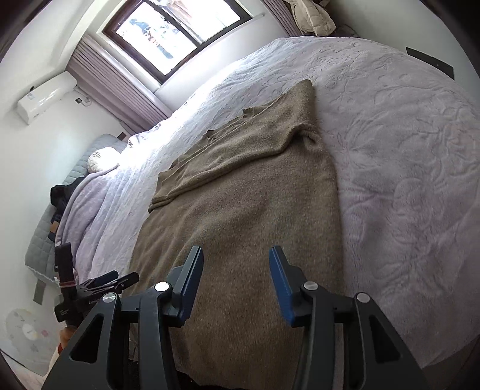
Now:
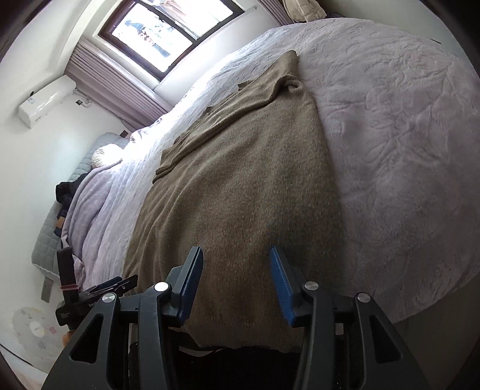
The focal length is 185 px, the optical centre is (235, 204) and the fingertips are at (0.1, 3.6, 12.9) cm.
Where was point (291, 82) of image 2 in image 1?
[307, 134]
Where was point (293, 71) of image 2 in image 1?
[310, 116]
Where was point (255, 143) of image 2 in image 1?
[262, 215]
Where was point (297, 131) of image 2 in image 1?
[311, 219]
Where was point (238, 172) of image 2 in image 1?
[242, 251]
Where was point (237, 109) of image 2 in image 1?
[242, 154]
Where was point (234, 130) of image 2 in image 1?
[238, 184]
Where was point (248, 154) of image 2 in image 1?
[254, 230]
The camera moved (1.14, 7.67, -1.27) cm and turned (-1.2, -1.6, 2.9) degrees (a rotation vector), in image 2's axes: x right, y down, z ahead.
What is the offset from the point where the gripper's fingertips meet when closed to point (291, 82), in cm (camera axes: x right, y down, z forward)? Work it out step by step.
In image 1: (307, 134)
Lens distortion: too large to triangulate
Depth by eye ≈ 20.9 cm
Right of the camera ≈ 7.8 cm
Down from the camera ≈ -17.0 cm
From the fingertips = (right, down, depth) - fingertips = (7.8, -17.0, 20.9) - (0.1, 3.6, 12.9) = (7.7, -20.6, 8.0) cm
Between the fingers? no
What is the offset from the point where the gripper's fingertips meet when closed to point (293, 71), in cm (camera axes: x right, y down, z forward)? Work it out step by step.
In image 1: (310, 116)
Lens distortion: too large to triangulate
Depth by eye ≈ 21.8 cm
Right of the camera ≈ 8.9 cm
Down from the camera ≈ -20.3 cm
From the fingertips = (right, down, depth) - fingertips = (8.9, -20.3, 21.8) - (0.1, 3.6, 12.9) = (8.8, -23.9, 8.9) cm
Between the fingers? no
